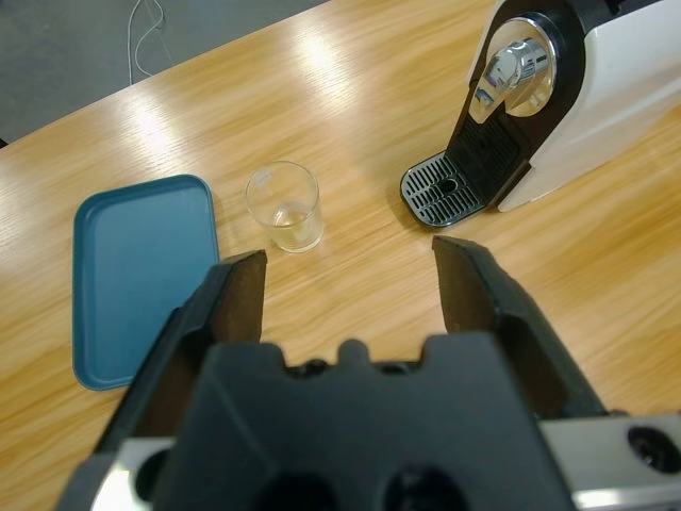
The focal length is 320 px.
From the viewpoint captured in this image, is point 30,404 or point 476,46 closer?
point 30,404

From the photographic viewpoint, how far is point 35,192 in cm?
41.4

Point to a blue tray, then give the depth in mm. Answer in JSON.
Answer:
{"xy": [138, 277], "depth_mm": 376}

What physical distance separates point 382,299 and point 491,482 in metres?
0.319

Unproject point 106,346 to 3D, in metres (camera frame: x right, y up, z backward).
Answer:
(-0.273, -0.080, -0.356)

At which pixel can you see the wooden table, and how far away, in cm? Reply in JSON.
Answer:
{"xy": [351, 96], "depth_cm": 43.2}

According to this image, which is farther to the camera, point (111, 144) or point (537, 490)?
point (111, 144)

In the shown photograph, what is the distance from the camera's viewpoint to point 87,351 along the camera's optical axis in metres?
0.354

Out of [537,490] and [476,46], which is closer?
[537,490]

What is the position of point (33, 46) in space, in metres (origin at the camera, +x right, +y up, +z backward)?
(-1.644, 1.201, -1.547)

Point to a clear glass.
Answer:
(285,205)

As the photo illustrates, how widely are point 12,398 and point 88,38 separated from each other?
201.0cm

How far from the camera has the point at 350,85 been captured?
436 millimetres

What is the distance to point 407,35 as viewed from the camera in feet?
1.495

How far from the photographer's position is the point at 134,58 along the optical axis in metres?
1.476

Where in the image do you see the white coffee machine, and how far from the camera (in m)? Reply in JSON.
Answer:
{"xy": [596, 85], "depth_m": 0.186}

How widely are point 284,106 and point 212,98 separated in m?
0.105

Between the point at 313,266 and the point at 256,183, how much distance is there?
11.1cm

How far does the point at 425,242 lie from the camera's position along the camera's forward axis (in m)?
0.374

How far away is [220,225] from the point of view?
1.281 feet

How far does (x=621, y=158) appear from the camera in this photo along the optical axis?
0.390 meters
